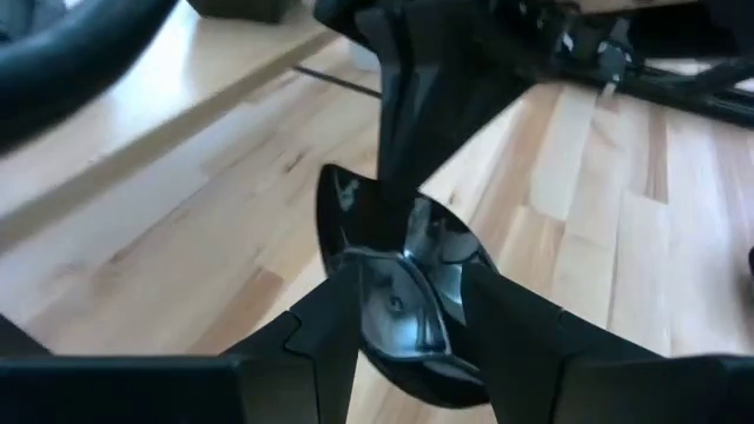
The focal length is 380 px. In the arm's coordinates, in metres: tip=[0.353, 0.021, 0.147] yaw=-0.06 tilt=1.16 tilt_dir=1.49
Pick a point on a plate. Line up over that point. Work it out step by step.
Plate: pixel (401, 295)
Spot straight below the gripper: (407, 325)
Error right in the picture ≈ -0.002 m
Error up in the picture ≈ 0.013 m
Picture right, in the arm's axes = (cos(yaw), sin(yaw)) = (cos(-0.06), sin(-0.06)) = (0.998, -0.060)
Picture up, in the arm's axes = (-sin(yaw), cos(yaw)) = (0.060, 0.998)
Move = error right · picture right + error up · picture up = -0.002 · (0.998, -0.060) + 0.013 · (0.060, 0.998) = (-0.001, 0.013) m
Target = tip + move = (0.353, 0.021) + (-0.001, 0.013) = (0.352, 0.034) m
Distance to move = √((-0.001)² + 0.013²) = 0.013 m
Lined up before the move (within 0.02 m)? 0.013 < 0.02, so yes
